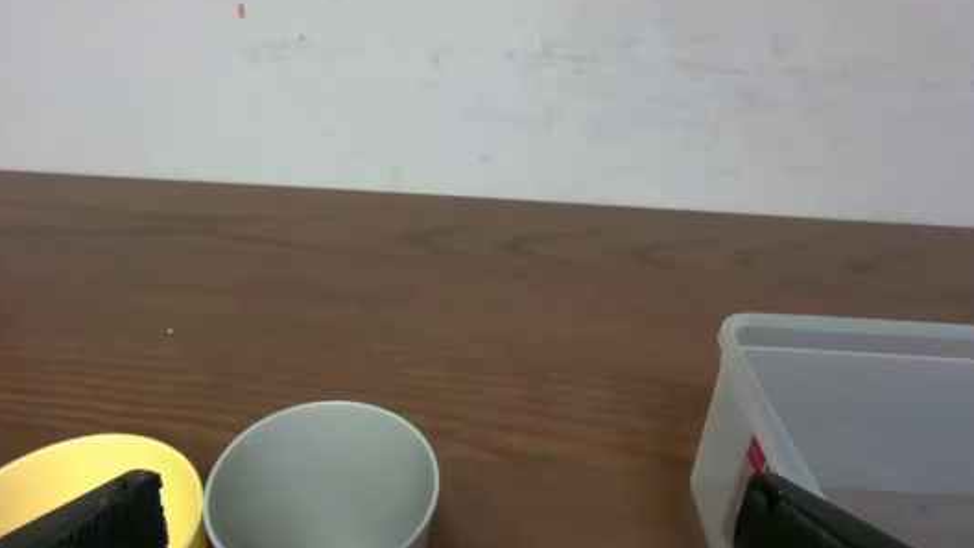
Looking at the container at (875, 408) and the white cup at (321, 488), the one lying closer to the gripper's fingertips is the white cup.
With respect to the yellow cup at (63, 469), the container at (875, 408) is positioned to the right in the frame.
